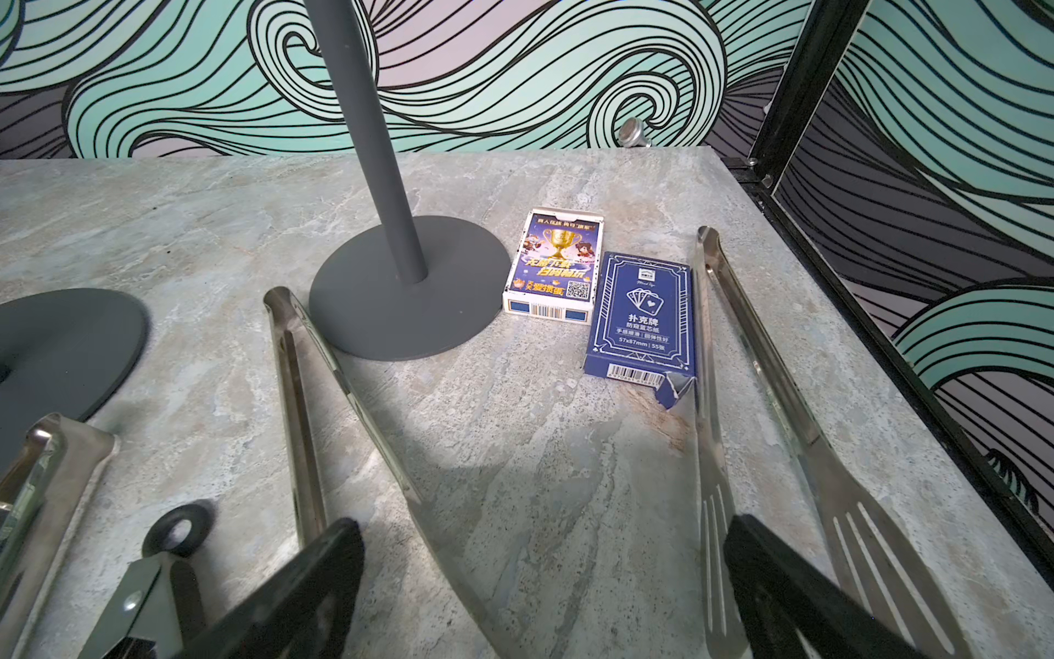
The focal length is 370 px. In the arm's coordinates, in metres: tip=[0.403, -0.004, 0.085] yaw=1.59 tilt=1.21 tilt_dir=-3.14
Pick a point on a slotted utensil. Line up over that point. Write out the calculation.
Slotted utensil: at (711, 529)
Going straight down, the gripper lands at: (530, 595)
Offset right in the picture ≈ 0.080 m
Offset up in the picture ≈ 0.023 m
Picture right, in the arm's axes = (cos(yaw), sin(yaw)) = (cos(1.59), sin(1.59)) = (-0.019, 1.000)
Picture up, in the arm's axes = (-sin(yaw), cos(yaw)) = (-1.000, -0.019)
Move = offset right * picture right + offset up * picture up = 0.080 * (-0.019, 1.000) + 0.023 * (-1.000, -0.019) = (-0.025, 0.080) m
Goal = tip + move = (0.403, -0.004) + (-0.025, 0.080) = (0.378, 0.076) m
Length of the move = sqrt((-0.025)^2 + 0.080^2) = 0.084 m
Already lined up (within 0.02 m)? 0.084 >= 0.02, so no
